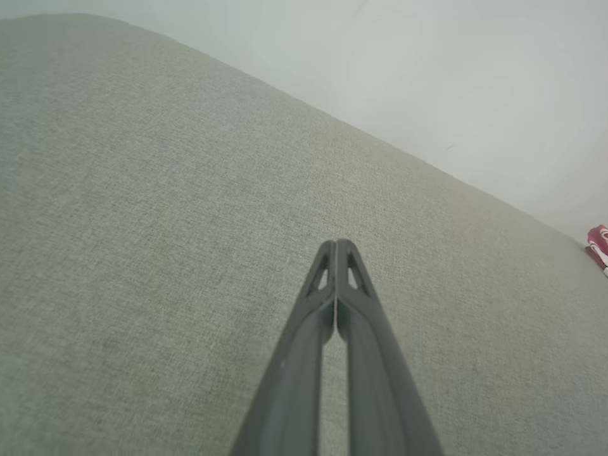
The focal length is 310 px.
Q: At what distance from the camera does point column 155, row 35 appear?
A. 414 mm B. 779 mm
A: A. 414 mm
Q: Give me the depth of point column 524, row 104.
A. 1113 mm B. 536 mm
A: B. 536 mm
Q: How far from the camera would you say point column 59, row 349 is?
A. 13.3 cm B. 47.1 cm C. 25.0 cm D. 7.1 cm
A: A. 13.3 cm
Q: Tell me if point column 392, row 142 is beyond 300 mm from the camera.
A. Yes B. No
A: A. Yes
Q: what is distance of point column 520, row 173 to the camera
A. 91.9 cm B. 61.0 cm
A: B. 61.0 cm
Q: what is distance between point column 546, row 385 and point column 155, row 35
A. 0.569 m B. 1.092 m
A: A. 0.569 m
